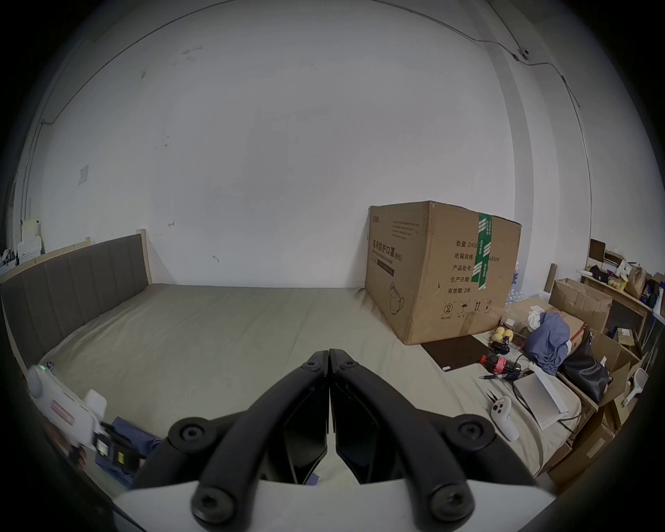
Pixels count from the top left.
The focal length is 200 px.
1. What is the depth separation between point (491, 332) and point (367, 166), the farther of the two, in cm? Tell me briefly.
37.4 cm behind.
2. Point (479, 123) — depth, in cm? Tell me briefly.
It's 99.9 cm away.
3. Where along the depth axis is point (374, 111), counting from the camera, in cm? Tell me briefly.
Approximately 94.9 cm.
4. distance from point (491, 332) to point (479, 123), in cm? Tell me briefly.
Looks like 155.2 cm.
